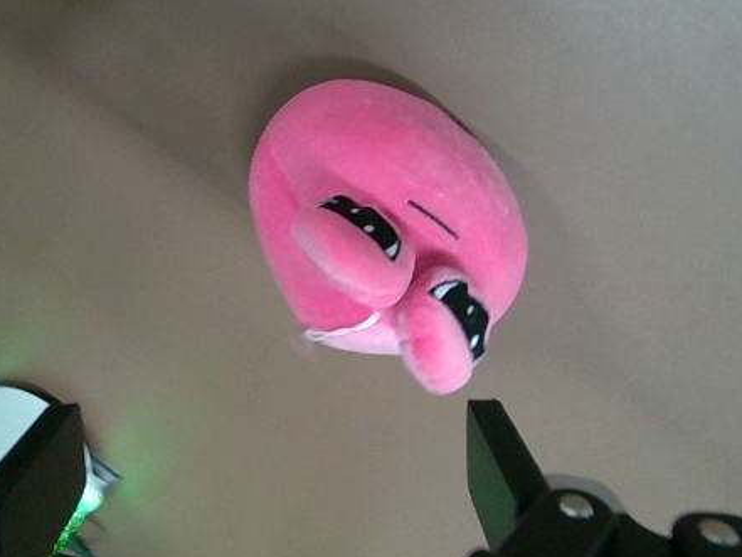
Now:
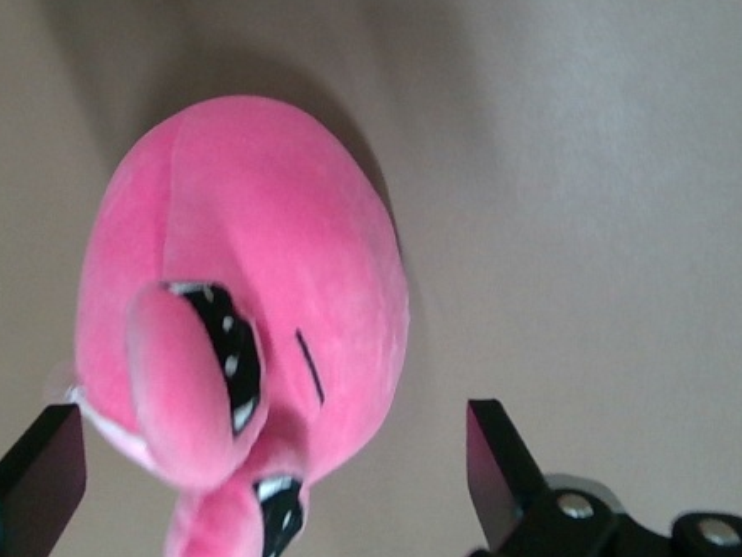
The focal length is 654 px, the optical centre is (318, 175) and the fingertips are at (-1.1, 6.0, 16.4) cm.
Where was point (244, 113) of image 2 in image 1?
[300, 101]
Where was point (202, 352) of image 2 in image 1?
[342, 223]
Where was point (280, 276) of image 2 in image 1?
[376, 174]
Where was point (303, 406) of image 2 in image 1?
[444, 244]
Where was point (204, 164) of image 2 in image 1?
[292, 143]
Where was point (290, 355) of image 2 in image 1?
[413, 217]
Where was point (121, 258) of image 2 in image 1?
[281, 228]
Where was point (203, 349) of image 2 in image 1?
[342, 222]
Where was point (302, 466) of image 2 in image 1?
[464, 276]
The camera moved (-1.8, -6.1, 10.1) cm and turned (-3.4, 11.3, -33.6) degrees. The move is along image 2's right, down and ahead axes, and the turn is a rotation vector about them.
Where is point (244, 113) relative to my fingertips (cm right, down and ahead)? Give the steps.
Match in image 1: (300, 101)
Lens distortion: small
With the camera's turn undone = (300, 101) rotated by (3.4, -11.3, 33.6) degrees = (232, 27)
Disparity in y = 27 - 113 = -86 px
Pixels from centre = 27 - 175 = -148 px
Depth = (focal length × move down - pixels from centre × move ahead) / disparity = (654 × (-6.1) - (-148) × 10.1) / (-86) = (-3989.4 - (-1494.8)) / (-86) = -2494.6 / (-86) = 29.0 cm
Right of the camera = (x - centre x) × depth / focal length = (244 - 318) × 29.0 / 654 = -3.3 cm
Down from the camera = (y - centre y) × depth / focal length = (113 - 175) × 29.0 / 654 = -2.7 cm
From the fingertips = (right, down, depth) - fingertips = (-3.3, -2.7, 29.0) - (-1.1, 6.0, 16.4) = (-2.2, -8.7, 12.6) cm
Would closing now pinch that exact spot? no
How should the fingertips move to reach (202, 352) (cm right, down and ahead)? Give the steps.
Match in image 1: (342, 223)
Lens distortion: small
With the camera's turn undone = (342, 223) rotated by (3.4, -11.3, 33.6) degrees = (200, 155)
Disparity in y = 155 - 352 = -197 px
Pixels from centre = 155 - 175 = -20 px
Depth = (focal length × move down - pixels from centre × move ahead) / disparity = (654 × (-6.1) - (-20) × 10.1) / (-197) = (-3989.4 - (-202)) / (-197) = -3787.4 / (-197) = 19.2 cm
Right of the camera = (x - centre x) × depth / focal length = (202 - 318) × 19.2 / 654 = -3.4 cm
Down from the camera = (y - centre y) × depth / focal length = (352 - 175) × 19.2 / 654 = 5.2 cm
From the fingertips = (right, down, depth) - fingertips = (-3.4, 5.2, 19.2) - (-1.1, 6.0, 16.4) = (-2.3, -0.8, 2.8) cm
Would closing now pinch that exact spot? no
